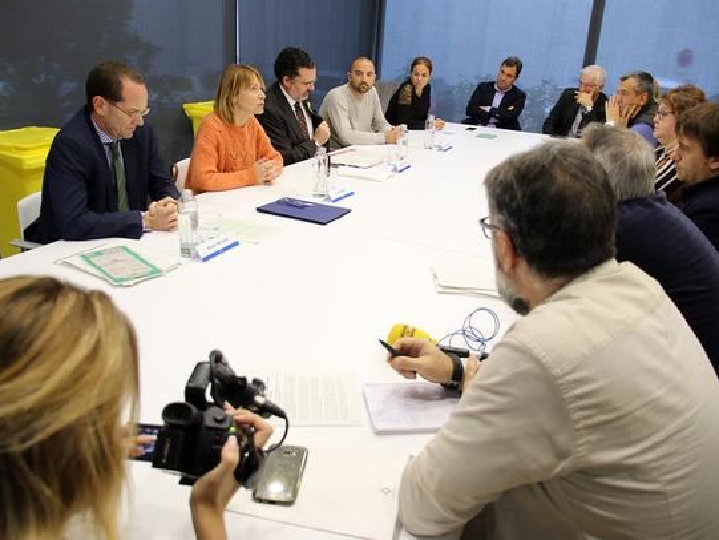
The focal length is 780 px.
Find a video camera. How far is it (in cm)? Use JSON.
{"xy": [213, 424], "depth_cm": 135.4}
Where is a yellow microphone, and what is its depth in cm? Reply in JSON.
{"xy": [423, 335], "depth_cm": 192.2}
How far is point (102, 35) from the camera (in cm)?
405.7
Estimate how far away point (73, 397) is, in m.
1.11
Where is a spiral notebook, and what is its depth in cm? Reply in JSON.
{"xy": [408, 406], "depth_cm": 173.0}
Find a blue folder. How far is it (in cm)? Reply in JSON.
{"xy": [303, 210], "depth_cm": 289.2}
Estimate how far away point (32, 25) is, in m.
3.64
